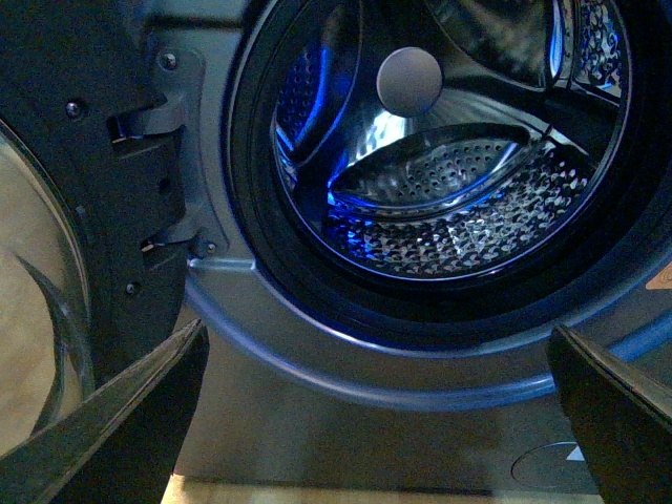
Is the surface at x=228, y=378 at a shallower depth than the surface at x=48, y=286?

no

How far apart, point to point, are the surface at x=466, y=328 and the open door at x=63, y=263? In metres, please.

0.339

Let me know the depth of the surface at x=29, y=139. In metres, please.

0.196

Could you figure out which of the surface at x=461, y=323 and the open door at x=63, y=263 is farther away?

surface at x=461, y=323

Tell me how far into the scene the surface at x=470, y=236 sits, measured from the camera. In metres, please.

0.684

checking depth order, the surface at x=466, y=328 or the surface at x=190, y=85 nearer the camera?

surface at x=190, y=85

